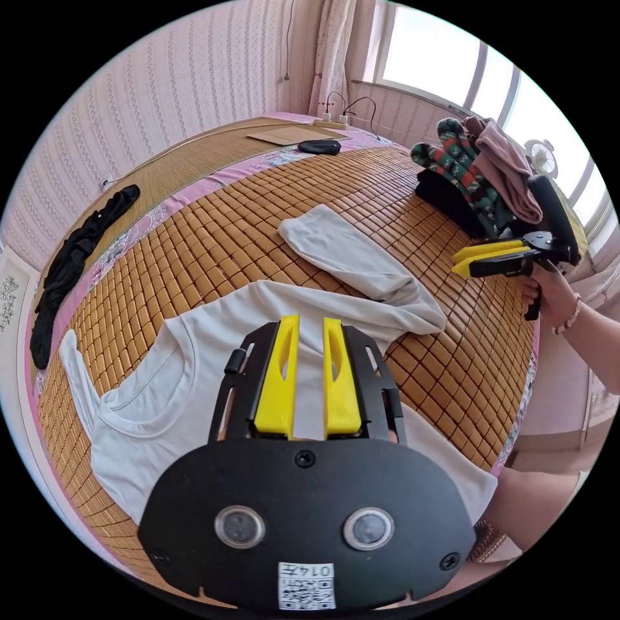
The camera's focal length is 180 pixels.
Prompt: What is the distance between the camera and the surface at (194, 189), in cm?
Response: 37.0 cm

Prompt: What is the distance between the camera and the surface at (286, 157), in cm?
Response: 45.3 cm

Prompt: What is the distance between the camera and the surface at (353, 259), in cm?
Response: 28.7 cm

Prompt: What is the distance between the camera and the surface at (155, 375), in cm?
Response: 19.3 cm

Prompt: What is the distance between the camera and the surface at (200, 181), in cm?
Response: 38.8 cm

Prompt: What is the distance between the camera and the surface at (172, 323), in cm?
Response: 20.3 cm

